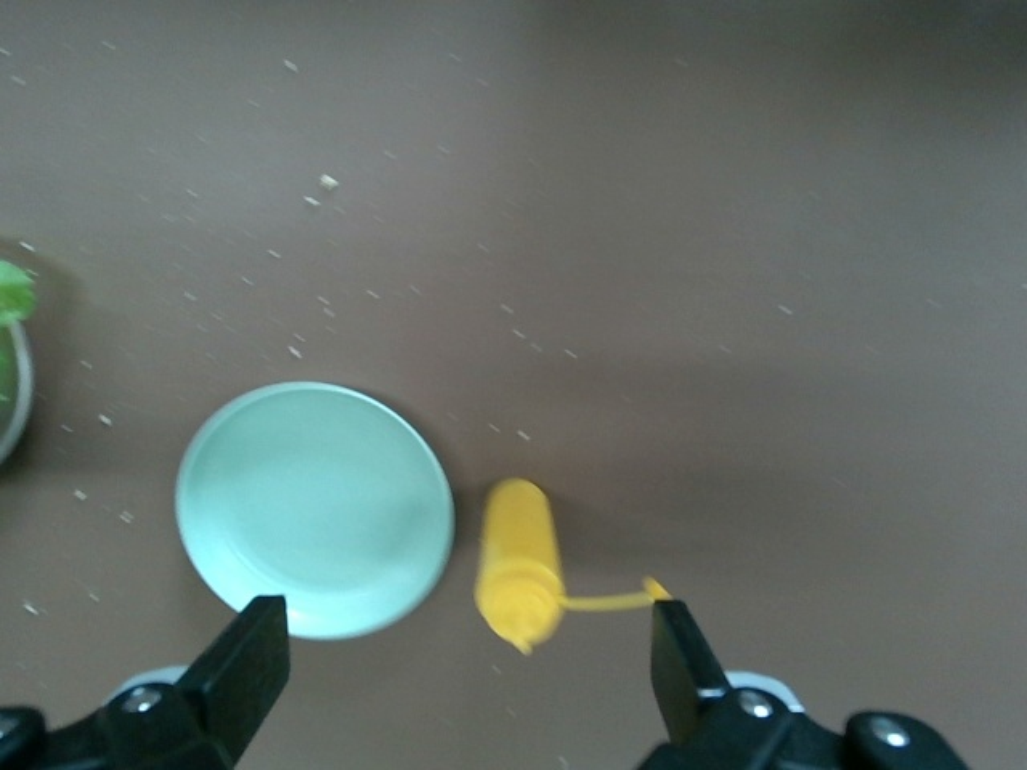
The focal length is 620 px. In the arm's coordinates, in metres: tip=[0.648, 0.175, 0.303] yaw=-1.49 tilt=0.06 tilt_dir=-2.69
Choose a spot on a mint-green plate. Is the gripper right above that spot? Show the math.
Mint-green plate: pixel (312, 498)
Where the gripper would land: (490, 397)
Error right in the image ~ -0.138 m
Error up in the image ~ -0.075 m
Image right, in the arm's axes = (cos(yaw), sin(yaw)) = (cos(-1.49), sin(-1.49)) = (0.081, -0.997)
Image up, in the arm's axes = (-sin(yaw), cos(yaw)) = (0.997, 0.081)
Move = error right * image right + error up * image up = -0.138 * (0.081, -0.997) + (-0.075) * (0.997, 0.081) = (-0.086, 0.132) m
New position = tip + move = (0.648, 0.175) + (-0.086, 0.132) = (0.562, 0.307) m
Length of the move = sqrt((-0.086)**2 + 0.132**2) = 0.158 m
Lined up (within 0.02 m)? 0.158 >= 0.02, so no
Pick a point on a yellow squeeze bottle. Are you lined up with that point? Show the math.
Yellow squeeze bottle: pixel (522, 600)
Where the gripper would land: (490, 397)
Error right in the image ~ 0.016 m
Error up in the image ~ -0.083 m
Image right, in the arm's axes = (cos(yaw), sin(yaw)) = (cos(-1.49), sin(-1.49)) = (0.081, -0.997)
Image up, in the arm's axes = (-sin(yaw), cos(yaw)) = (0.997, 0.081)
Move = error right * image right + error up * image up = 0.016 * (0.081, -0.997) + (-0.083) * (0.997, 0.081) = (-0.081, -0.023) m
New position = tip + move = (0.648, 0.175) + (-0.081, -0.023) = (0.567, 0.152) m
Length of the move = sqrt((-0.081)**2 + (-0.023)**2) = 0.084 m
Lined up (within 0.02 m)? 0.084 >= 0.02, so no
